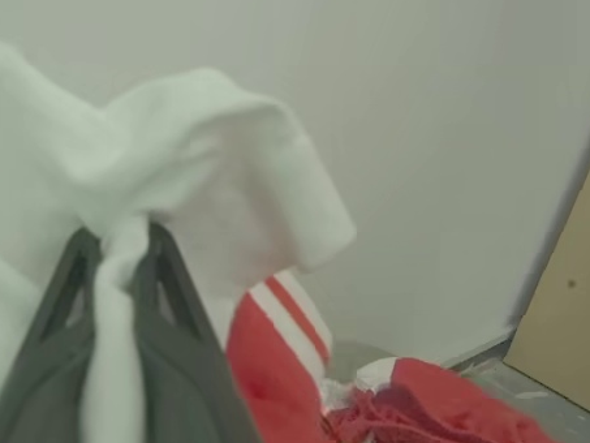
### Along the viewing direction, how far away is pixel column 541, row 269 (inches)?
49.6 in

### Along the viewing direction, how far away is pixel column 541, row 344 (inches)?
48.3 in

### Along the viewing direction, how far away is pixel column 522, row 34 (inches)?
36.5 in

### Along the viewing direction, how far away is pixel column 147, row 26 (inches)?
19.5 in

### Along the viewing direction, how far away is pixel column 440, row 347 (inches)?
43.0 in

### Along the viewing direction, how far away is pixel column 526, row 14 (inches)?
36.4 in

